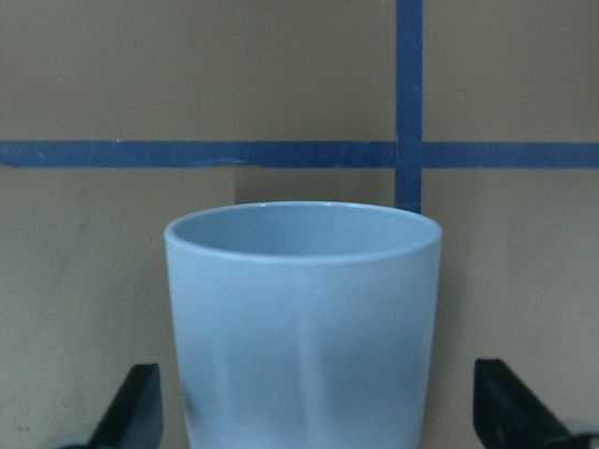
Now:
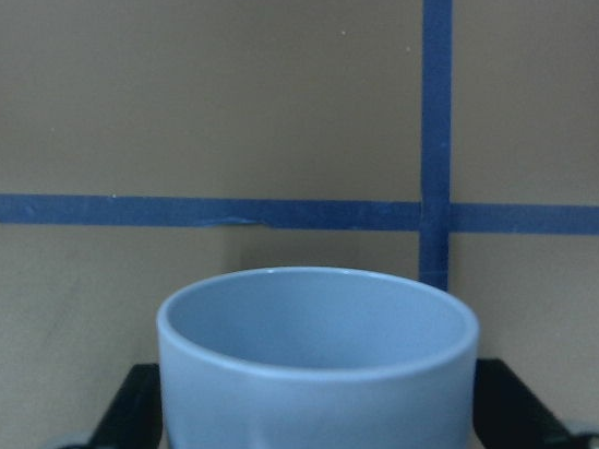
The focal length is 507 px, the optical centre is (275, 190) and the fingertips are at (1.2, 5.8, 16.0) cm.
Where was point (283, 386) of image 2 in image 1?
[274, 270]
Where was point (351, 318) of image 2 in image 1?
[335, 244]
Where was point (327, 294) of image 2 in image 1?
[313, 224]
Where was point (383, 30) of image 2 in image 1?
out of view
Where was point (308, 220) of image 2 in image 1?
[295, 159]
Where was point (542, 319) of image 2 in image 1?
[506, 244]
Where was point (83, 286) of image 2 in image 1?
[92, 223]
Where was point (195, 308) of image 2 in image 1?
[197, 231]
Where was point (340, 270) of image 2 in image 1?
[325, 203]
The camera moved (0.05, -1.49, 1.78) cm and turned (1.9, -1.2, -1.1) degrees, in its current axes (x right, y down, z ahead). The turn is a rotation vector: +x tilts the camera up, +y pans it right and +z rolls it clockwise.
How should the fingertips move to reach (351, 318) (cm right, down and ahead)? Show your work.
In image 1: (335, 244)
Lens distortion: small
Corrected for the turn = (335, 244) rotated by (-1.9, 1.2, 1.1) degrees = (345, 262)
Shift in y = 262 - 318 = -56 px
Pixels from centre = 262 - 190 = 72 px
Depth = (focal length * move down - pixels from centre * move ahead) / shift = (507 * (-1.49) - 72 * 1.78) / (-56) = (-755.43 - 128.16) / (-56) = -883.59 / (-56) = 15.8 cm
Right of the camera = (x - centre x) * depth / focal length = (351 - 275) * 15.8 / 507 = 2.4 cm
Down from the camera = (y - centre y) * depth / focal length = (318 - 190) * 15.8 / 507 = 4.0 cm
Offset = (right, down, depth) - fingertips = (2.4, 4.0, 15.8) - (1.2, 5.8, 16.0) = (1.2, -1.8, -0.2) cm
Would closing now pinch that exact spot? maybe
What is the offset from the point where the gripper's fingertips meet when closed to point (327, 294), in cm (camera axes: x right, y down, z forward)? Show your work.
In image 1: (313, 224)
Lens distortion: small
Corrected for the turn = (313, 224) rotated by (-1.9, 1.2, 1.1) degrees = (323, 242)
Shift in y = 242 - 294 = -52 px
Pixels from centre = 242 - 190 = 52 px
Depth = (focal length * move down - pixels from centre * move ahead) / shift = (507 * (-1.49) - 52 * 1.78) / (-52) = (-755.43 - 92.56) / (-52) = -847.99 / (-52) = 16.3 cm
Right of the camera = (x - centre x) * depth / focal length = (327 - 275) * 16.3 / 507 = 1.7 cm
Down from the camera = (y - centre y) * depth / focal length = (294 - 190) * 16.3 / 507 = 3.3 cm
Offset = (right, down, depth) - fingertips = (1.7, 3.3, 16.3) - (1.2, 5.8, 16.0) = (0.5, -2.5, 0.3) cm
Would closing now pinch that exact spot? no
